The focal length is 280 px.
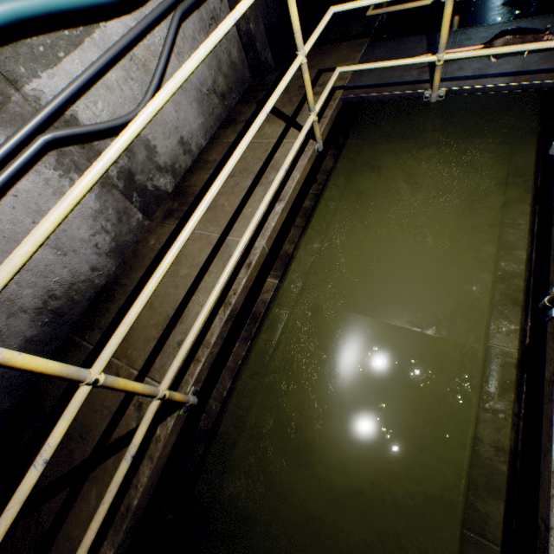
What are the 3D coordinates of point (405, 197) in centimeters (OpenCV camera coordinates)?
(151, -93, 326)

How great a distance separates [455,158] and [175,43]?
3300 mm

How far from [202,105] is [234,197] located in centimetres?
134

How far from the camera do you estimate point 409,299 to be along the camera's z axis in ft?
8.72

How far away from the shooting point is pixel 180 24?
267 cm

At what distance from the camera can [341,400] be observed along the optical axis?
2.41 m

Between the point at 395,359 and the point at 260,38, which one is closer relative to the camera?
the point at 395,359

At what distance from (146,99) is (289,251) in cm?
191

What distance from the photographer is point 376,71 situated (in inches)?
118

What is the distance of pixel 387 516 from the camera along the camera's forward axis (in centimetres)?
196

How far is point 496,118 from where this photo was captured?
3.45 meters

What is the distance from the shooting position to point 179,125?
2.92 metres

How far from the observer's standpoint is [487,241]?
8.91 feet

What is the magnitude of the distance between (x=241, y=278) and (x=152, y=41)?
2302mm

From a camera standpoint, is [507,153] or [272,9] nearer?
[507,153]

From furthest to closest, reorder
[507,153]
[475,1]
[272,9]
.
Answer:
[475,1] > [272,9] > [507,153]

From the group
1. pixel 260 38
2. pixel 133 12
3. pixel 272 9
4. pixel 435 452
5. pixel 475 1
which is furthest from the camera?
pixel 475 1

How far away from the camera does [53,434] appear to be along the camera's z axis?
3.59 feet

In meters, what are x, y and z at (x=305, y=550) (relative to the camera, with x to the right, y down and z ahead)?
(0.20, 1.97, 2.00)

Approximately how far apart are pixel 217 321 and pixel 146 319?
65 cm

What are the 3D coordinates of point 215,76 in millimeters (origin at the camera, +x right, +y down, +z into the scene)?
(-705, -2314, 3199)

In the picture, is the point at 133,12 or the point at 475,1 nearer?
the point at 133,12

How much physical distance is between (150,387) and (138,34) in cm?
275
